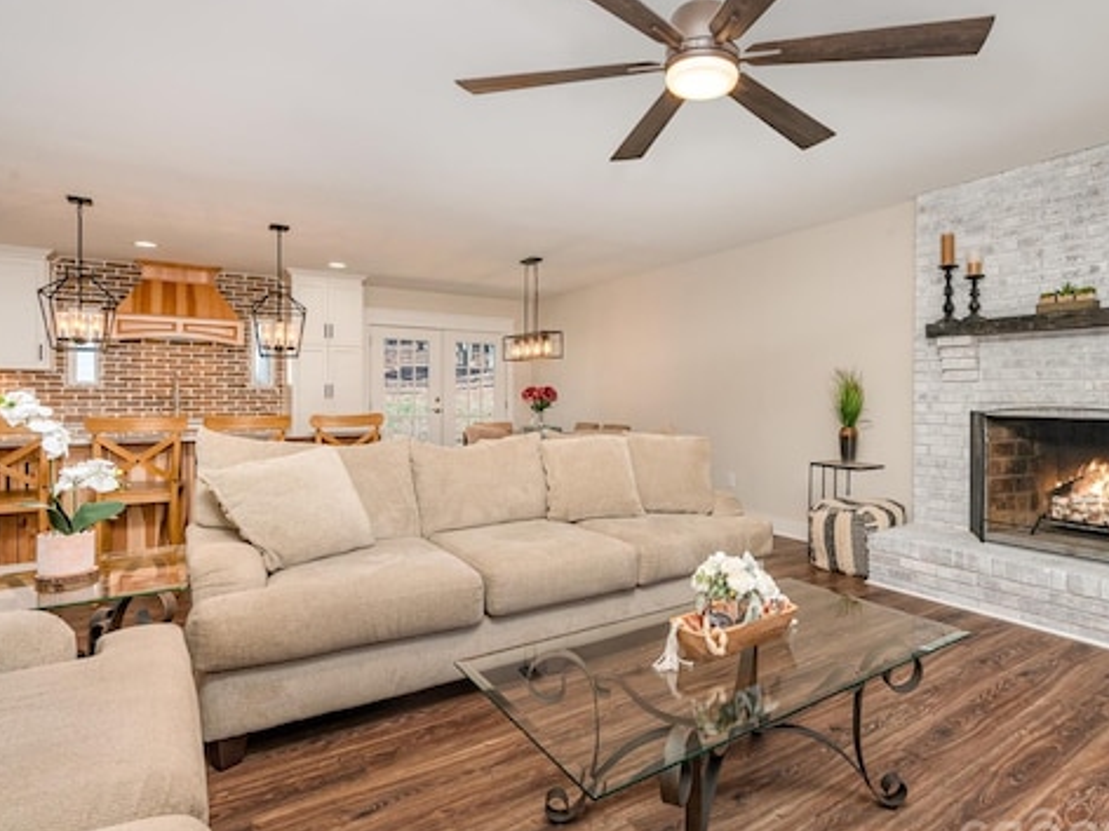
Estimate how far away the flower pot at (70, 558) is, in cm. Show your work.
Opposite edges: (36, 555), (97, 555)
Real span ≈ 19.9 cm
Span in pixels = 97 - 36 = 61 px
Focal length ≈ 650 px
Depth = focal length · real span / span in pixels = 650 · 19.9 / 61 = 212.0 cm
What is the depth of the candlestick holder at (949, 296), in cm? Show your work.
Opposite edges: (948, 265), (948, 321)
Real span ≈ 36.4 cm
Span in pixels = 321 - 265 = 56 px
Depth = focal length · real span / span in pixels = 650 · 36.4 / 56 = 422.5 cm
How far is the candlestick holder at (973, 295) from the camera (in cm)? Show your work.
Opposite edges: (974, 273), (974, 318)
Real span ≈ 27.8 cm
Span in pixels = 318 - 273 = 45 px
Depth = focal length · real span / span in pixels = 650 · 27.8 / 45 = 401.6 cm
